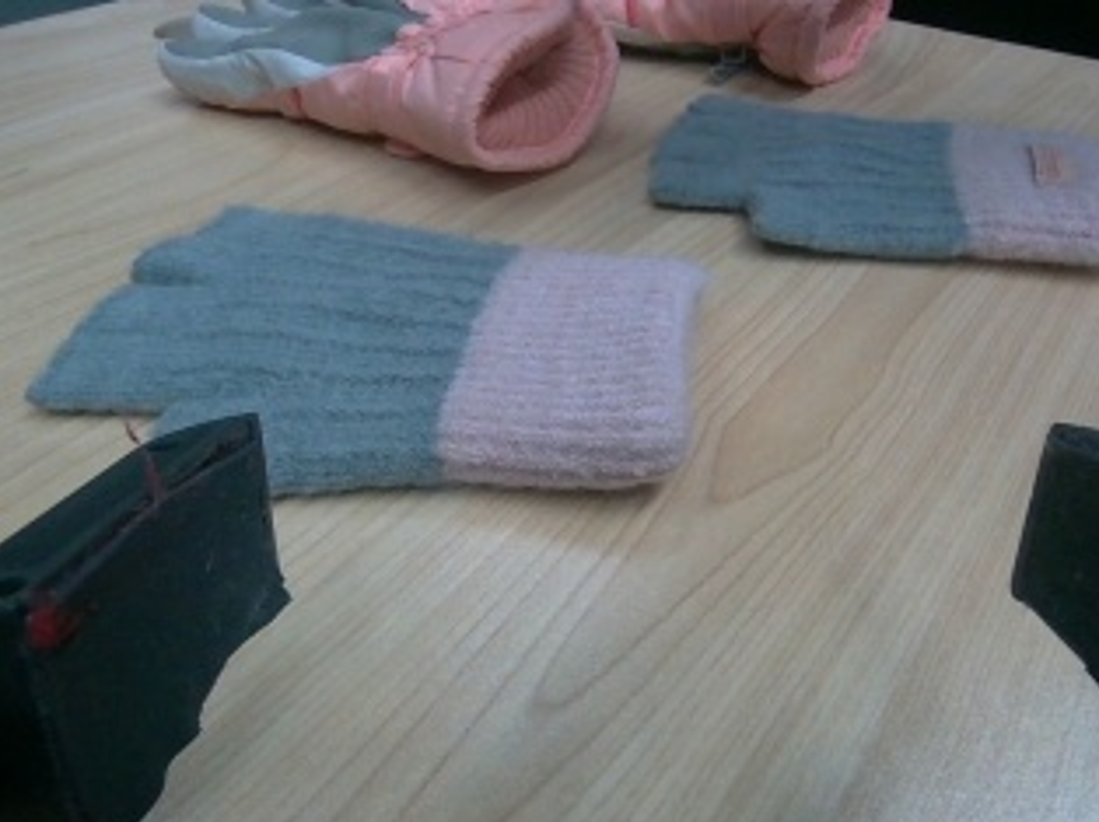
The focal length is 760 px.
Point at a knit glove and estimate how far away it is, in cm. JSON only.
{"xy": [435, 358], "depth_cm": 18.3}
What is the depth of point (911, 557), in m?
0.15
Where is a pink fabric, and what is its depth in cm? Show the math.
Position in the image: (565, 400)
Opposite edges: (462, 362), (685, 380)
Size in the image = sqrt((685 - 462)^2 + (380 - 362)^2) = 224 px
Real size: about 5.3 cm
Depth = focal length * real size / size in the image = 760 * 5.3 / 224 = 18.0 cm
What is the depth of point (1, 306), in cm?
21.6
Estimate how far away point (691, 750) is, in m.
0.12
